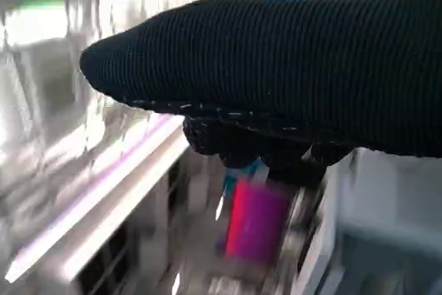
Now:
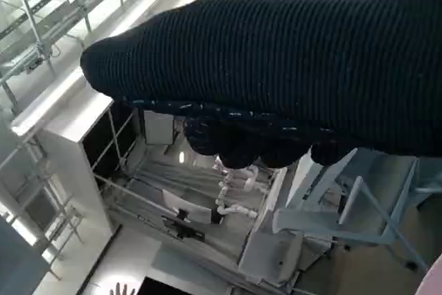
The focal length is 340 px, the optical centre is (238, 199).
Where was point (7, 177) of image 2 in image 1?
out of view
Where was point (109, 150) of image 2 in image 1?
[103, 284]
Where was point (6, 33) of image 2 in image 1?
[18, 184]
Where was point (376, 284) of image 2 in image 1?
out of view
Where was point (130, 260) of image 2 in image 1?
out of view
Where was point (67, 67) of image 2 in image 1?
[69, 209]
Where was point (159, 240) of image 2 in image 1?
out of view
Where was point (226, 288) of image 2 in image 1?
out of view
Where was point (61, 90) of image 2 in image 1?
[61, 230]
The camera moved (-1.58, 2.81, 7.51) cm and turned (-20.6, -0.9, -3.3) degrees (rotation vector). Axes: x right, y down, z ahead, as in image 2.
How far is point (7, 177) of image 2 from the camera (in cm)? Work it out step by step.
In image 1: out of view, so can't triangulate
Estimated depth ≈ 300.3 cm
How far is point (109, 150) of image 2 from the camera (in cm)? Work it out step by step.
In image 1: (103, 284)
Lens distortion: small
Without the rotation = (103, 284) rotated by (20.6, 0.9, 3.3) degrees = (111, 152)
Shift in x = 111 - 109 = 2 px, too small to triangulate
Estimated depth ≈ 428.8 cm
